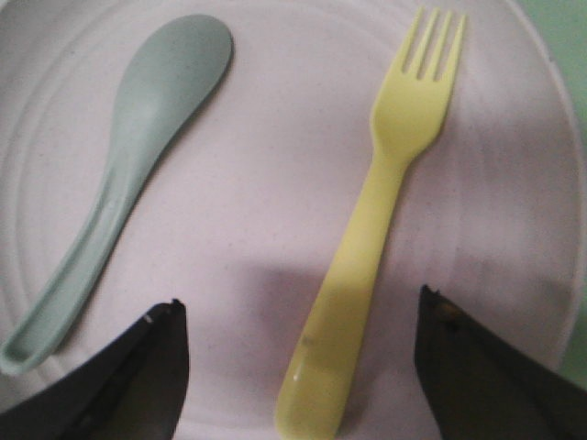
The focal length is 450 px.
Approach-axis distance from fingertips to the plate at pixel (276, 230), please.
0.060 m

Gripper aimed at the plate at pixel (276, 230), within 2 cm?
yes

